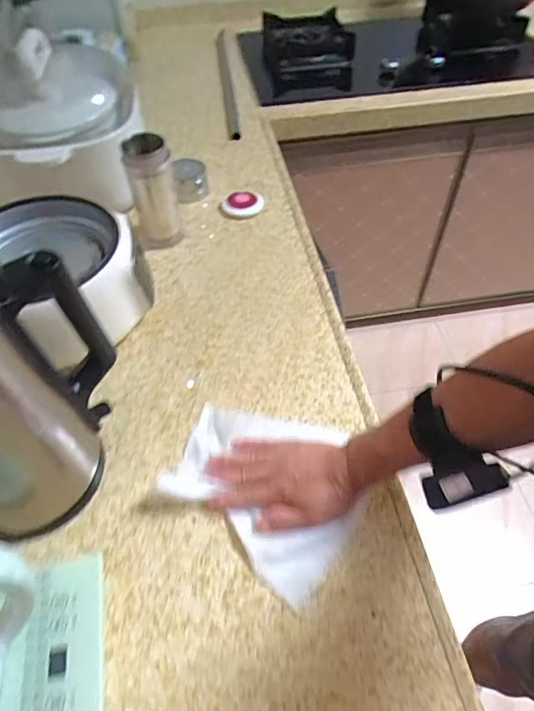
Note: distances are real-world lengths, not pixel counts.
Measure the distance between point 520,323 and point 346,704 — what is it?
1554mm

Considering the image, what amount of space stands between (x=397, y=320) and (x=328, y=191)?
1.951 feet

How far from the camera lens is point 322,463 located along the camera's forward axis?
51.5 centimetres

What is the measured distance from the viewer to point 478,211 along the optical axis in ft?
4.48

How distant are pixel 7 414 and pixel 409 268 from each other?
50.03 inches

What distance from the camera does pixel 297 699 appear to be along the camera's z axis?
1.381 feet

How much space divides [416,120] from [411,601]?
1.01 metres

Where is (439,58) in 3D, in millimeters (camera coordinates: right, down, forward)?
(396, -682, 1112)

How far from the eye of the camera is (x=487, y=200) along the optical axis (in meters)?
1.34

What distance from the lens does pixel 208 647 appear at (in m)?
0.45

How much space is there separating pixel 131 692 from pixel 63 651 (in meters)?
0.07

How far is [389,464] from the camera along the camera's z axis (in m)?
0.47

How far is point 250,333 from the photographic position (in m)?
0.68

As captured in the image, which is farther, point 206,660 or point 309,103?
point 309,103

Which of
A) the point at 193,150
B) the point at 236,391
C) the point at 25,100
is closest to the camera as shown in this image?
the point at 236,391

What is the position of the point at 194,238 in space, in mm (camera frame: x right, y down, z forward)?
(-121, -195, 805)

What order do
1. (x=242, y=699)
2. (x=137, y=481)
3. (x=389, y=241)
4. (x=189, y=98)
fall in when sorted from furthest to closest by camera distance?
(x=389, y=241), (x=189, y=98), (x=137, y=481), (x=242, y=699)

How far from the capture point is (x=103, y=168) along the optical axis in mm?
718

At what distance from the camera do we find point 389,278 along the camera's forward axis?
1.48 metres

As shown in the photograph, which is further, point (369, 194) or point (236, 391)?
point (369, 194)

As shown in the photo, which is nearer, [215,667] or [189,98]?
[215,667]

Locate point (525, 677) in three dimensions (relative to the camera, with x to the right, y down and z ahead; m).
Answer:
(0.328, 0.409, 0.615)

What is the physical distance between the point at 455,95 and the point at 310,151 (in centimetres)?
32.7
